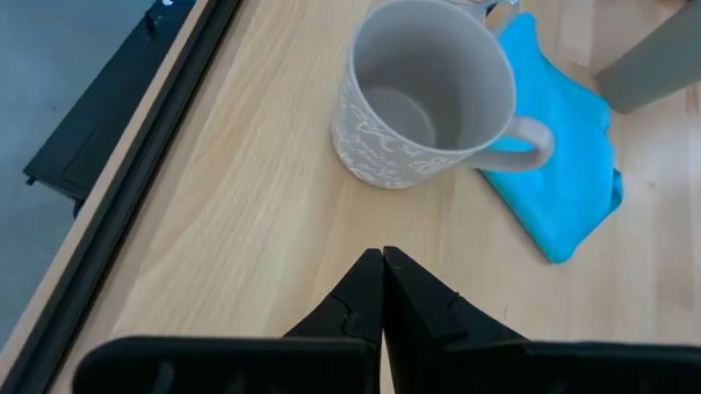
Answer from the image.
From the look of it, the surface at (305, 50) is three hundred eight millimetres from the camera.
Of the surface at (604, 355) and the surface at (695, 147), the lower depth value goes to the surface at (604, 355).
Of the surface at (612, 274) and the surface at (77, 12), the one sitting further away is the surface at (77, 12).
Of the surface at (247, 274) and the surface at (680, 201), the camera is closer to the surface at (247, 274).
Measured in 3D, the distance from the surface at (612, 274) to the surface at (77, 12) is one thousand five hundred sixty-four millimetres.
